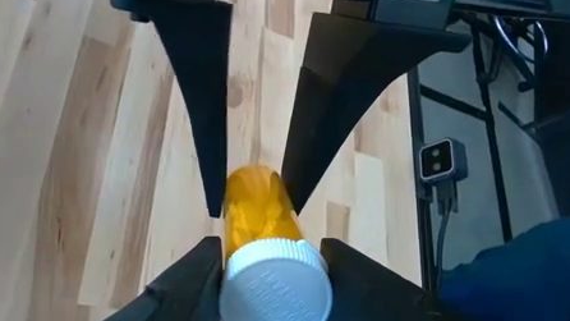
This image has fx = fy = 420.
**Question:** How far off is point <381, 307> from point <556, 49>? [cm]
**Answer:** 273.2

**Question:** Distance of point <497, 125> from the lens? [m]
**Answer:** 2.239

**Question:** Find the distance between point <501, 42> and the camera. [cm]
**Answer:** 241.7

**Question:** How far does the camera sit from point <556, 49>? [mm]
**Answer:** 2347

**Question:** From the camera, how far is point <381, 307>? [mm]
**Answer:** 72

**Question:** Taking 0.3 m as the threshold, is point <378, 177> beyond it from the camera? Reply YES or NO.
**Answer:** YES.

